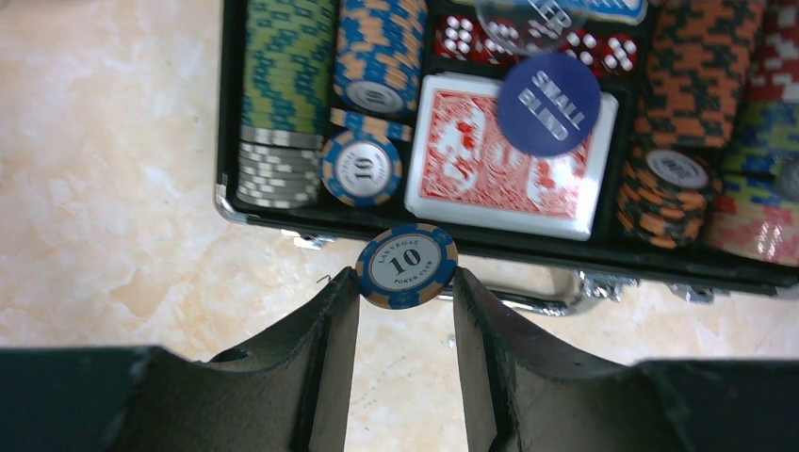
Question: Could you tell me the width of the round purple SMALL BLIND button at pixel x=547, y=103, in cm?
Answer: 4.7

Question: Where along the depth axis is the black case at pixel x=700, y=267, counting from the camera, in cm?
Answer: 18.7

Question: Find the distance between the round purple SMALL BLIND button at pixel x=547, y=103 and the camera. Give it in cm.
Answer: 18.8

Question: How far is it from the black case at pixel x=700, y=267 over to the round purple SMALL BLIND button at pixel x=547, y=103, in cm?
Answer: 10.4

